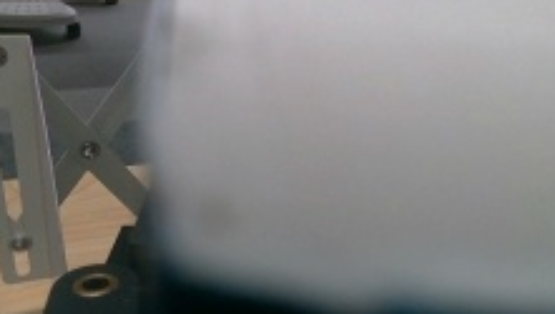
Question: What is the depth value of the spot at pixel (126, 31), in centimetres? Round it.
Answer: around 198 centimetres

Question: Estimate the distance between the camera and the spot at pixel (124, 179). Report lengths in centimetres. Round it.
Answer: around 26 centimetres

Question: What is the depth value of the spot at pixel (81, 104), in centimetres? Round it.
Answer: around 156 centimetres

